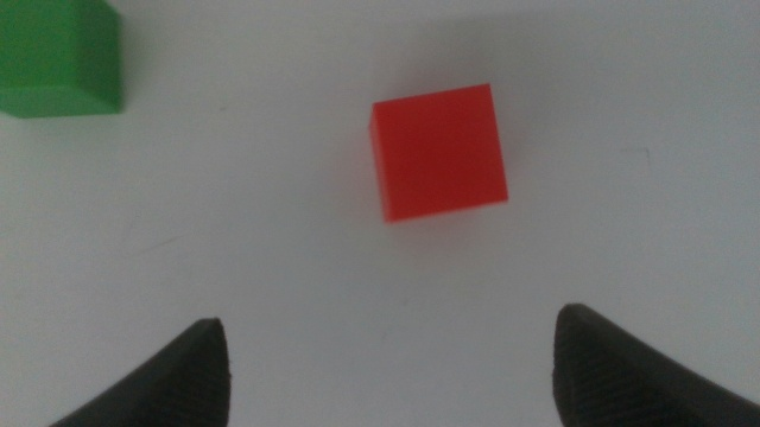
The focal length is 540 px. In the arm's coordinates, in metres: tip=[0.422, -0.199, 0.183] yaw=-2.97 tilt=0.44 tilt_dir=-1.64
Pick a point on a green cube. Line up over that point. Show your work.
Green cube: at (59, 33)
Where the gripper would land: (358, 294)
Offset right in the picture ≈ -0.121 m
Offset up in the picture ≈ 0.115 m
Picture right, in the arm's axes = (cos(yaw), sin(yaw)) = (cos(-2.97), sin(-2.97)) = (-0.985, -0.171)
Picture up, in the arm's axes = (-sin(yaw), cos(yaw)) = (0.171, -0.985)
Move = offset right * picture right + offset up * picture up = -0.121 * (-0.985, -0.171) + 0.115 * (0.171, -0.985) = (0.139, -0.093) m
Target = tip + move = (0.422, -0.199) + (0.139, -0.093) = (0.561, -0.292) m
Distance to move = sqrt(0.139^2 + (-0.093)^2) = 0.167 m
Lined up already (within 0.02 m)? 0.167 >= 0.02, so no
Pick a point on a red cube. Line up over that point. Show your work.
Red cube: at (439, 161)
Where the gripper would land: (358, 294)
Offset right in the picture ≈ 0.032 m
Offset up in the picture ≈ 0.058 m
Picture right, in the arm's axes = (cos(yaw), sin(yaw)) = (cos(-2.97), sin(-2.97)) = (-0.985, -0.171)
Picture up, in the arm's axes = (-sin(yaw), cos(yaw)) = (0.171, -0.985)
Move = offset right * picture right + offset up * picture up = 0.032 * (-0.985, -0.171) + 0.058 * (0.171, -0.985) = (-0.022, -0.063) m
Target = tip + move = (0.422, -0.199) + (-0.022, -0.063) = (0.400, -0.262) m
Distance to move = sqrt((-0.022)^2 + (-0.063)^2) = 0.067 m
Lined up already (within 0.02 m)? 0.067 >= 0.02, so no
